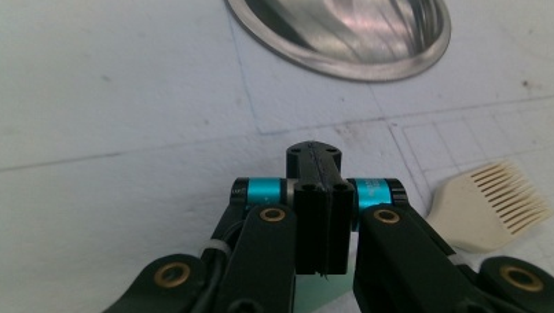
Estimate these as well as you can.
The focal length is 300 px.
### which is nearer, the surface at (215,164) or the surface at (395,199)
surface at (395,199)

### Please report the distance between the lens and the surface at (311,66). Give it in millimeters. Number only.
158

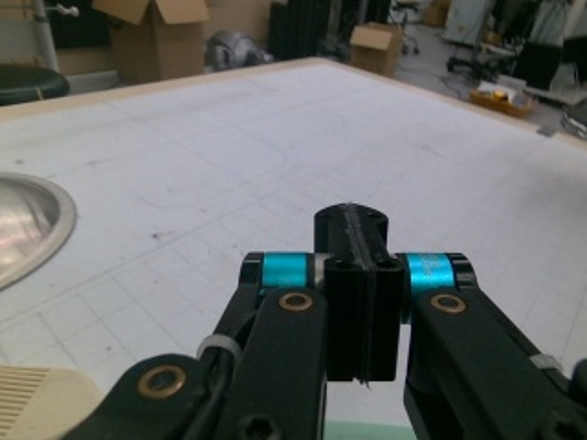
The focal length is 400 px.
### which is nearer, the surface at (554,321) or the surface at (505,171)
surface at (554,321)

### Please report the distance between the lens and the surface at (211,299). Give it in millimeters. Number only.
226

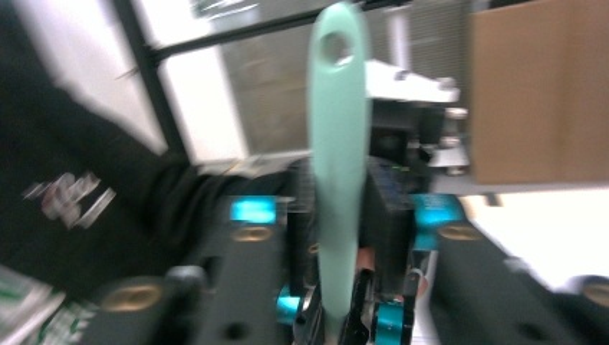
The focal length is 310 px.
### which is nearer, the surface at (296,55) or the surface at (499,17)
surface at (499,17)

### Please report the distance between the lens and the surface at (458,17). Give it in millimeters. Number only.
2011

